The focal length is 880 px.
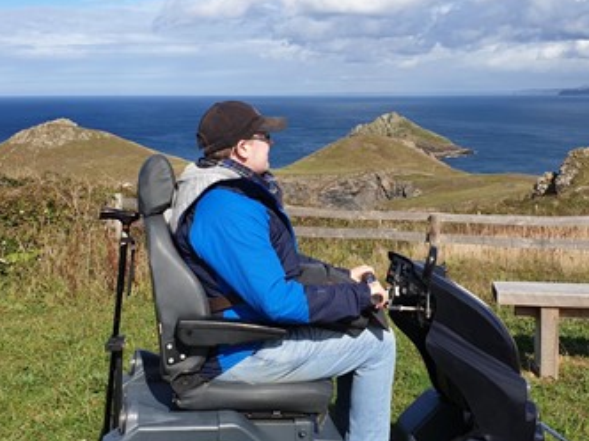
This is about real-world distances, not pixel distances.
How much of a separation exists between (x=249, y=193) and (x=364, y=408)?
1.01 metres

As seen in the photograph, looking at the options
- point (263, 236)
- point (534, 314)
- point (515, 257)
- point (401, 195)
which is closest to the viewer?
point (263, 236)

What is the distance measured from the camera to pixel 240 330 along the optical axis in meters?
3.25

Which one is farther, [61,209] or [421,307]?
[61,209]

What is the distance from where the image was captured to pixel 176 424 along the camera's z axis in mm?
3365

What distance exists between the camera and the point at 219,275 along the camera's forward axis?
331cm

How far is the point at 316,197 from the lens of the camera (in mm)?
36931

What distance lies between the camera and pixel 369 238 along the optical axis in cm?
1248

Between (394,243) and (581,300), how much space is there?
705cm

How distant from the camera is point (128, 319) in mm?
8318

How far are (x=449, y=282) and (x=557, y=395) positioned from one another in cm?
286

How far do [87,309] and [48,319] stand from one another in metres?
0.52

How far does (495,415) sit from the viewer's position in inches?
139

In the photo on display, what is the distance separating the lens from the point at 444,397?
4.04 m

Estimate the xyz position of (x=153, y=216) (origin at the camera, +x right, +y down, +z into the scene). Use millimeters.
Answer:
(-521, -13, 3314)

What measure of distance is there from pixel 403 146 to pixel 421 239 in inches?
2315

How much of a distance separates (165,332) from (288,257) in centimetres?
54

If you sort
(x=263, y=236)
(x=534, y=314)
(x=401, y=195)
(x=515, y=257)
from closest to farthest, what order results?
(x=263, y=236) < (x=534, y=314) < (x=515, y=257) < (x=401, y=195)

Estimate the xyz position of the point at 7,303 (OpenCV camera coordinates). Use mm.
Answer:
(-2803, 819, 8880)

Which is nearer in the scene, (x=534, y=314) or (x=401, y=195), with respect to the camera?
(x=534, y=314)

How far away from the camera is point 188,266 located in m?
3.36

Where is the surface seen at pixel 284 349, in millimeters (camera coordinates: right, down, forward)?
(-36, 500, 3411)

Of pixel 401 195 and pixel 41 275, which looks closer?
pixel 41 275
